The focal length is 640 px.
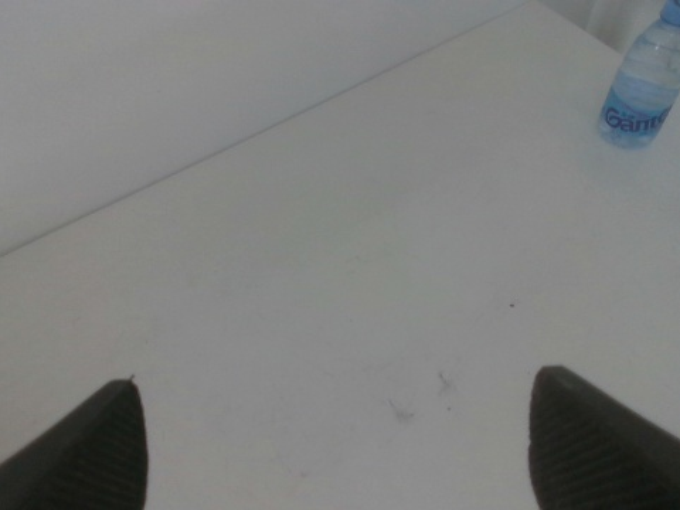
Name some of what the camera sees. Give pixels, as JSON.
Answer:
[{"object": "water bottle", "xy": [646, 87]}]

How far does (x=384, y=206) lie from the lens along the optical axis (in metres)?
0.690

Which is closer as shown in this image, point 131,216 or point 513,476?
point 513,476

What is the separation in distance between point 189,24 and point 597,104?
47.6 centimetres

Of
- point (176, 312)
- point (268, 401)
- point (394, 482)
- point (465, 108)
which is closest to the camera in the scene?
point (394, 482)

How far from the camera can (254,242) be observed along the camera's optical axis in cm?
66.6

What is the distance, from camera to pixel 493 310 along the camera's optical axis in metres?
0.611

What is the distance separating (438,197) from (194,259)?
0.267m

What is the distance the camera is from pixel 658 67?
640 mm

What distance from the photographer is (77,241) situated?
2.214 ft

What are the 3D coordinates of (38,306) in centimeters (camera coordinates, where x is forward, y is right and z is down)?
(62.9, -29.8, 5.1)

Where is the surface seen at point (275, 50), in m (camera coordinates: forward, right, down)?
(0.690, -0.069, -0.220)

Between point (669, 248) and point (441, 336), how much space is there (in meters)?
0.251

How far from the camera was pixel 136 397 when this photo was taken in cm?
11.3

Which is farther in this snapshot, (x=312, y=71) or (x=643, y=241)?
(x=312, y=71)

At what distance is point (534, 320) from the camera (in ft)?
1.982

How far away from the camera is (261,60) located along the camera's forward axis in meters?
0.688
